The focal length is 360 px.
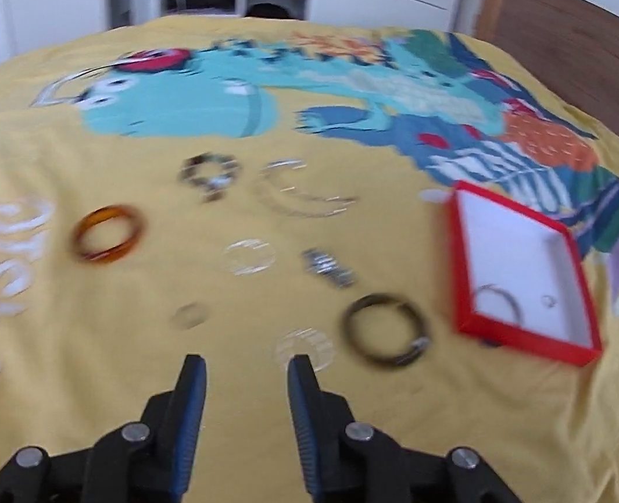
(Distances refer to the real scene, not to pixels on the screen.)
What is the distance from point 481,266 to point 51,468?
0.424 metres

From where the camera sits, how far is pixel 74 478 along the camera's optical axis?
0.178 feet

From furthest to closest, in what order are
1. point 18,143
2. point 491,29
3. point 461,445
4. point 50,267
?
1. point 491,29
2. point 18,143
3. point 50,267
4. point 461,445

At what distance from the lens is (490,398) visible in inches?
10.70

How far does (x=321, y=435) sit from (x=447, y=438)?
220mm

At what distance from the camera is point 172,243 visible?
0.321m

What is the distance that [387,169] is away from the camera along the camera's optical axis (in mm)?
473

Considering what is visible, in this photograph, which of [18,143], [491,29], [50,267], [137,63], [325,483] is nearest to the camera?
[325,483]

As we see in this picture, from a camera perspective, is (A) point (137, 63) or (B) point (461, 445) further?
(A) point (137, 63)

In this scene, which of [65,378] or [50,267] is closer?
[65,378]

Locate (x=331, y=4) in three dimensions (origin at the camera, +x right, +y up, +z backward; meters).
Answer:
(0.146, 1.080, -1.303)

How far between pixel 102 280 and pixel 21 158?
0.278 m

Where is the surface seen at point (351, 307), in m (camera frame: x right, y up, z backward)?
(0.038, -0.049, -0.312)

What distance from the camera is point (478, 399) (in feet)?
0.880

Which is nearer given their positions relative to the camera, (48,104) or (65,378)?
(65,378)

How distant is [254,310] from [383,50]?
38.21 inches

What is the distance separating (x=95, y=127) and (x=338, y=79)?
486mm

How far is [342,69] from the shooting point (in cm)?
75.6

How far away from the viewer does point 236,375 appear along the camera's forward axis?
0.808 feet

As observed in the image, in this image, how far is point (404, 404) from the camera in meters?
0.257

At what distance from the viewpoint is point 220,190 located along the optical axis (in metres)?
0.383

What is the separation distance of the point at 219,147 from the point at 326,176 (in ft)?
0.470

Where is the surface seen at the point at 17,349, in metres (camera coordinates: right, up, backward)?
(-0.229, -0.077, -0.205)
